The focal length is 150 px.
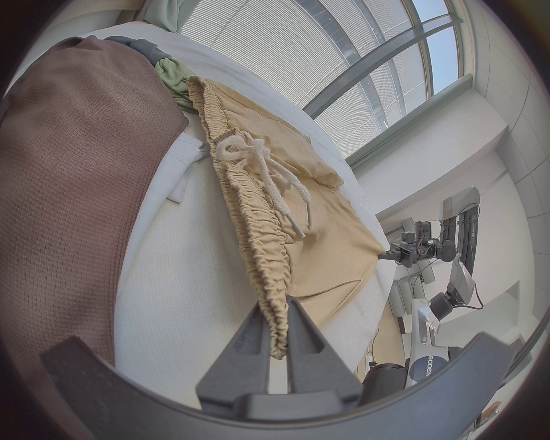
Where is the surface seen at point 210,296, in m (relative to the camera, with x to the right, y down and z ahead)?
(-0.049, 0.058, 0.101)

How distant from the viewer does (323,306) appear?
6.55 inches

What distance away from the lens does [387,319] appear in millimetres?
1501

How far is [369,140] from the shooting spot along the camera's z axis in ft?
5.444

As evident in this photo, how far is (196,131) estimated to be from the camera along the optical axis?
6.62 inches

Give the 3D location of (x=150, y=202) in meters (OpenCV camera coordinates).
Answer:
(-0.094, -0.014, 0.091)

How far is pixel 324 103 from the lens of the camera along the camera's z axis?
3.779 feet

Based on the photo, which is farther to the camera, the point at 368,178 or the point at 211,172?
the point at 368,178

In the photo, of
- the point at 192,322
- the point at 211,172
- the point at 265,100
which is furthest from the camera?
the point at 265,100

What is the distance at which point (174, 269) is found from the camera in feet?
0.304

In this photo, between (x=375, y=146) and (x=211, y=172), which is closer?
(x=211, y=172)

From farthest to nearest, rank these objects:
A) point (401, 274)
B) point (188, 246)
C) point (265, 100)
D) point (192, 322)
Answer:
point (401, 274), point (265, 100), point (188, 246), point (192, 322)

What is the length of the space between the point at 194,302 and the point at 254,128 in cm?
24.8

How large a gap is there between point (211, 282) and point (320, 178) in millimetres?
299

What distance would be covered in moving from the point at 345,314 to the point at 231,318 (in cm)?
19.3

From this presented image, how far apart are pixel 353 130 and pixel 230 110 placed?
76.62 inches

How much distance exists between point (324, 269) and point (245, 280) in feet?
0.416

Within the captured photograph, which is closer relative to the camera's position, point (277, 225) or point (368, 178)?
point (277, 225)

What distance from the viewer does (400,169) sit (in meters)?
1.511

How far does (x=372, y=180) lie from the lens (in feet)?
5.869

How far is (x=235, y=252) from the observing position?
0.442 ft

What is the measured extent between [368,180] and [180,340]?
7.592 ft

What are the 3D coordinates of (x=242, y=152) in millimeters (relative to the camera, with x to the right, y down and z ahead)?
(-26, -54, 111)
